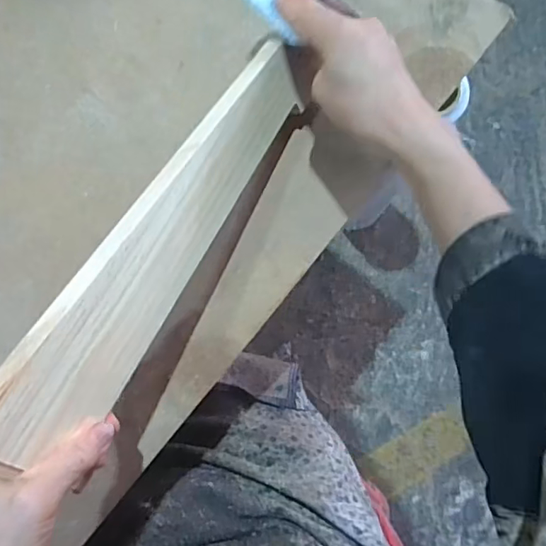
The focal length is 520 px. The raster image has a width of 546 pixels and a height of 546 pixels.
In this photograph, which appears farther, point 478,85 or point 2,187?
point 478,85

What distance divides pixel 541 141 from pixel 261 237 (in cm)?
106.2

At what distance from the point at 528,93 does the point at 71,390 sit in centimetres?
128.1

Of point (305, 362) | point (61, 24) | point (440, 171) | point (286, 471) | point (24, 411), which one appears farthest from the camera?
point (305, 362)

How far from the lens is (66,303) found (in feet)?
0.859

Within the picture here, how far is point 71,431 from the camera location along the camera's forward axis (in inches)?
10.61

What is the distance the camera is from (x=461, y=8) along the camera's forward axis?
1.469ft

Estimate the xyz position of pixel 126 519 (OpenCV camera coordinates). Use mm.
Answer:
(-123, 207, 429)

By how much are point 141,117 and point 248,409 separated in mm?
280

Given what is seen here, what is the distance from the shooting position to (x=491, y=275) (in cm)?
28.2

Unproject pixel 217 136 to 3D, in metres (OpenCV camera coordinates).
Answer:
(-0.035, -0.086, 0.325)

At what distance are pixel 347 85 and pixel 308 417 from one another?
1.080 ft

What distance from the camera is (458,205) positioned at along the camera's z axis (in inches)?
11.55

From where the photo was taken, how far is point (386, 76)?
0.307 meters

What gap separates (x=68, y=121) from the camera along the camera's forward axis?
399 millimetres

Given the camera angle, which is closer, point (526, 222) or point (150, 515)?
point (150, 515)

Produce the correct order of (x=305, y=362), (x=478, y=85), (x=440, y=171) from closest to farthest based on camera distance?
1. (x=440, y=171)
2. (x=305, y=362)
3. (x=478, y=85)

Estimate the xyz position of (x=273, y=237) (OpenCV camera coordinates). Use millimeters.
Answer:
(0, -27, 391)

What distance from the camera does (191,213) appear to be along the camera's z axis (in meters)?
0.318

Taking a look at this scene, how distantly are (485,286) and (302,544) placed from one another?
0.847 feet

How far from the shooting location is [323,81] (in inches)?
12.98

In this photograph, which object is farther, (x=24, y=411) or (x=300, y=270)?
(x=300, y=270)

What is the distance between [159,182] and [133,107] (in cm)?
13.5
